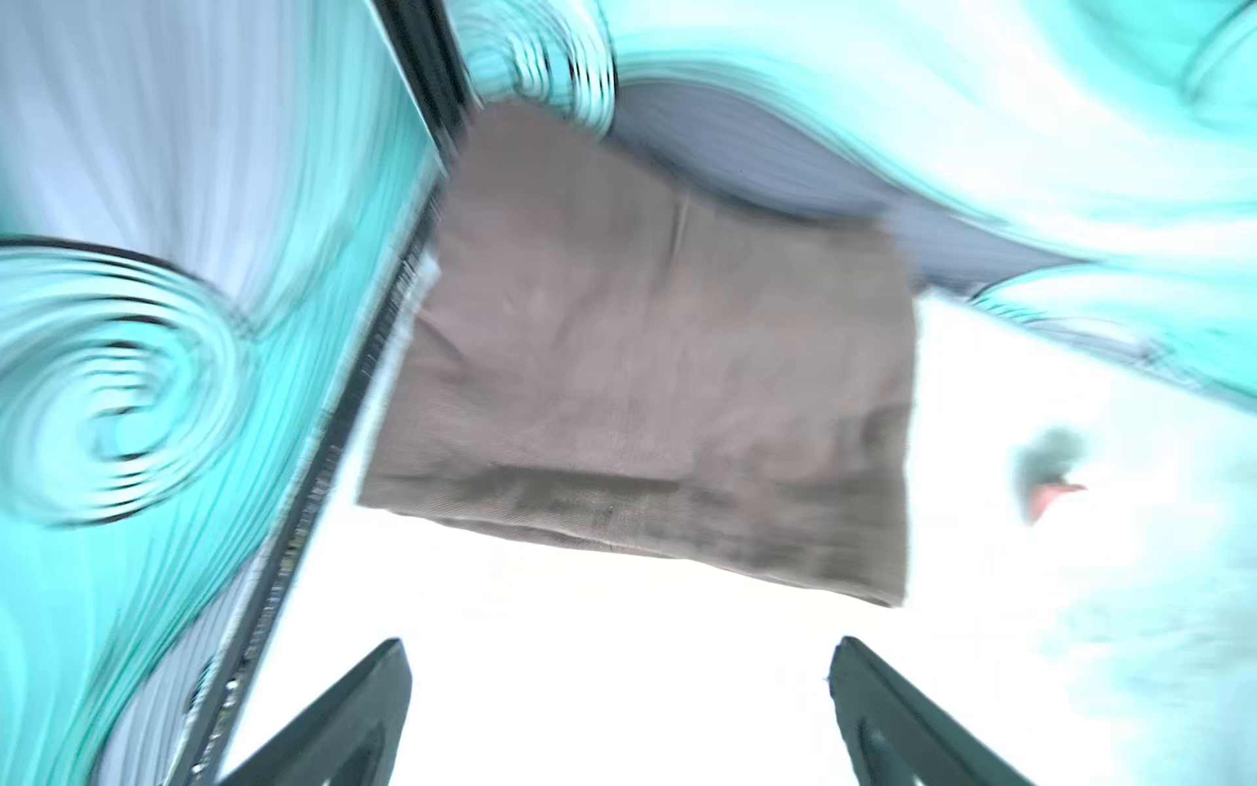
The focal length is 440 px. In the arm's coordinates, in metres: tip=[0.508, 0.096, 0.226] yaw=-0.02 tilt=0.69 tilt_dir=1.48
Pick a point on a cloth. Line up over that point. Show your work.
Cloth: pixel (652, 391)
Spot straight below the gripper: (597, 558)
Gap right in the picture ≈ 0.035 m
Gap up in the picture ≈ 0.101 m
Picture right, in the arm's axes = (cos(yaw), sin(yaw)) = (cos(-0.02), sin(-0.02)) = (1.000, -0.020)
Picture up, in the arm's axes = (-sin(yaw), cos(yaw)) = (0.020, 1.000)
Move = gap right · picture right + gap up · picture up = 0.035 · (1.000, -0.020) + 0.101 · (0.020, 1.000) = (0.037, 0.100) m
New position = tip + move = (0.508, 0.096) + (0.037, 0.100) = (0.545, 0.196) m
Distance to move = √(0.037² + 0.100²) = 0.107 m
Lined up to begin with (within 0.02 m)? 0.107 ≥ 0.02, so no
